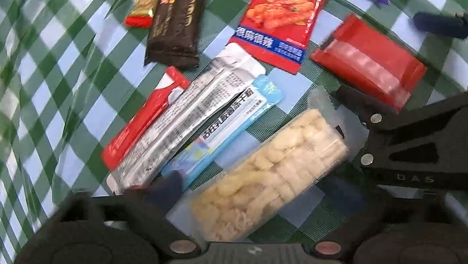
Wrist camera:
From the image, the width of the rice-crisp bar is estimated at 4 centimeters.
The estimated depth of the rice-crisp bar from the camera is 14 centimeters.
